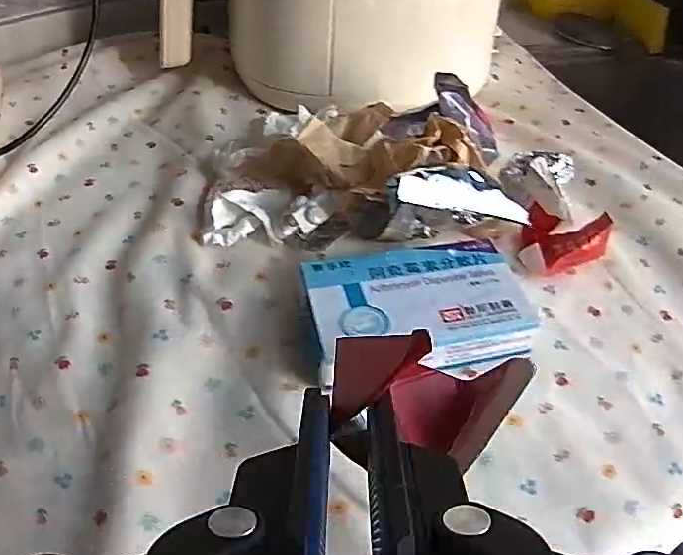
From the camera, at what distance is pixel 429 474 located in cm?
9.2

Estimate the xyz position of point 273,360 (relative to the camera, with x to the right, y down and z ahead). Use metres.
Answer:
(-0.031, 0.038, 0.277)

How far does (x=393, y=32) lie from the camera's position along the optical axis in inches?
15.38

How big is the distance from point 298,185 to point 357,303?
96 millimetres

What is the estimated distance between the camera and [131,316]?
291 millimetres

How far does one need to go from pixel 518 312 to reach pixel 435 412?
0.515 feet

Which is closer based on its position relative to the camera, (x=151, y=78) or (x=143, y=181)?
(x=143, y=181)

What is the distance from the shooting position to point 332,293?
284 mm

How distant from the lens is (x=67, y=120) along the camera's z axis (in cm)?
42.5

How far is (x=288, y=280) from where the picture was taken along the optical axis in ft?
1.03

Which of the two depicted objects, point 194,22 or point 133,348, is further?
point 194,22

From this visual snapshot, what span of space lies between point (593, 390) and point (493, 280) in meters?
0.07

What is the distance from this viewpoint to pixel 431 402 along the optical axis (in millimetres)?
134

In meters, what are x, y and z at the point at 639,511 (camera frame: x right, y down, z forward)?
(0.127, 0.102, 0.225)

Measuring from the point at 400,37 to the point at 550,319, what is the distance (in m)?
0.22

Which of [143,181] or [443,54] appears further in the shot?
[443,54]

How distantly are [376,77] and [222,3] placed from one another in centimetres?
22.6

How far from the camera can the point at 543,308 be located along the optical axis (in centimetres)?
31.2

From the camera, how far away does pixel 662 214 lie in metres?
0.37

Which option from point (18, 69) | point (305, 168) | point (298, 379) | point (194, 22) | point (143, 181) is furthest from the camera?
point (194, 22)

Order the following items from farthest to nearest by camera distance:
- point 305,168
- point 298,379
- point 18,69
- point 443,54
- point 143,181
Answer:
point 18,69 > point 443,54 > point 143,181 > point 305,168 > point 298,379

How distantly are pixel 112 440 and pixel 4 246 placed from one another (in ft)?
0.53

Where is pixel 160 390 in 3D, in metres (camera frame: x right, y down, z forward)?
(-0.080, 0.050, 0.258)
